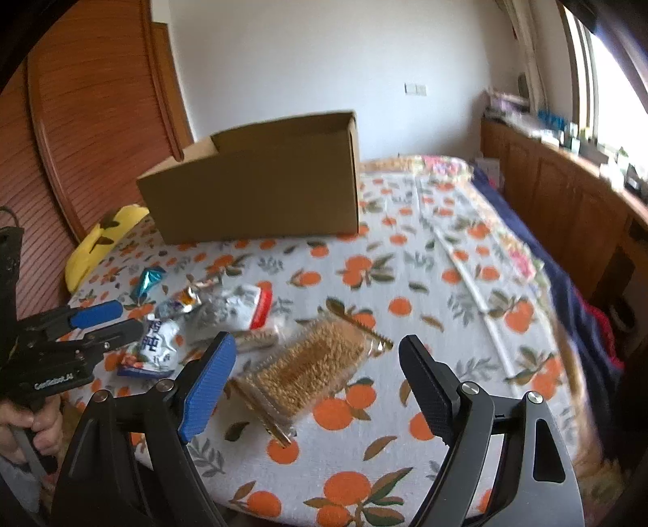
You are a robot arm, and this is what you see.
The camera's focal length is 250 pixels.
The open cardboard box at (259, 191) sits 27 centimeters from the camera.
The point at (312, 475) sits 11 centimeters from the camera.
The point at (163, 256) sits 33 centimeters from the camera.
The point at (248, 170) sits 25 centimeters from the camera.
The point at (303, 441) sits 13 centimeters from the camera.
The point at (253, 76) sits 153 centimeters from the camera.
